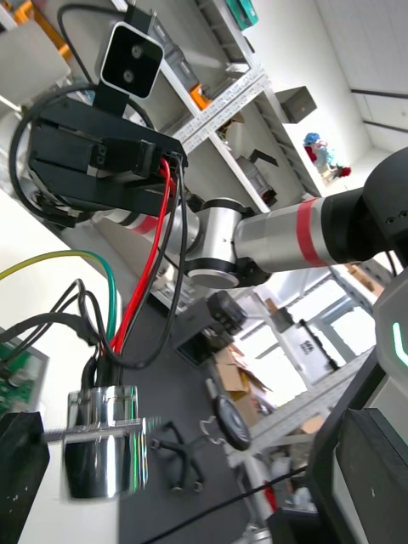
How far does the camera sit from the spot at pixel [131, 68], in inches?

Approx. 10.2 in.

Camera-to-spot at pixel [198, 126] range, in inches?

Approx. 98.5 in.

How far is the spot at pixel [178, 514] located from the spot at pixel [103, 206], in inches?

Approx. 76.9 in.

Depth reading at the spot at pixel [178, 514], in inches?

Approx. 67.1 in.

